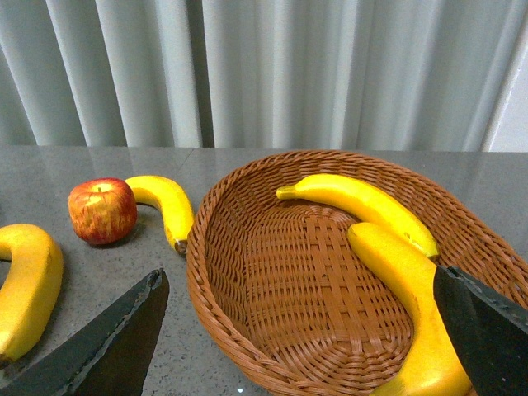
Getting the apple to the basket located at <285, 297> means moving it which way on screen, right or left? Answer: Right
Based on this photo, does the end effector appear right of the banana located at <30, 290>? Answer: Yes
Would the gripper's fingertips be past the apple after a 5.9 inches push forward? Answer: No
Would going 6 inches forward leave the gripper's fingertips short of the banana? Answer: No
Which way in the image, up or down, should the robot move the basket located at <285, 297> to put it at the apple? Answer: Up
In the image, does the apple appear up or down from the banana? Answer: Up
